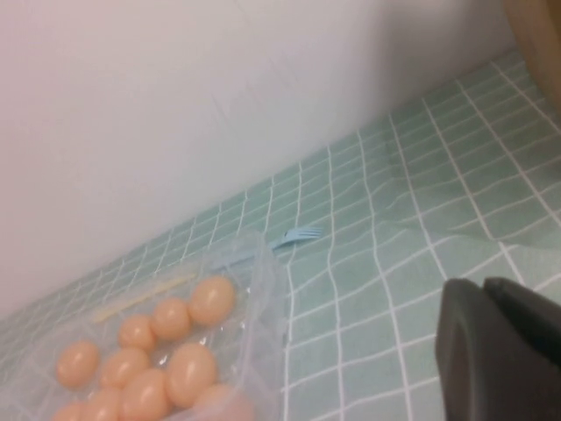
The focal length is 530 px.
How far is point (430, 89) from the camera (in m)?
0.712
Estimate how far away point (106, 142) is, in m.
0.782
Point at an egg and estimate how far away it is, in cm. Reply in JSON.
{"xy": [191, 370], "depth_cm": 42.5}
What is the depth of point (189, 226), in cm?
81.7
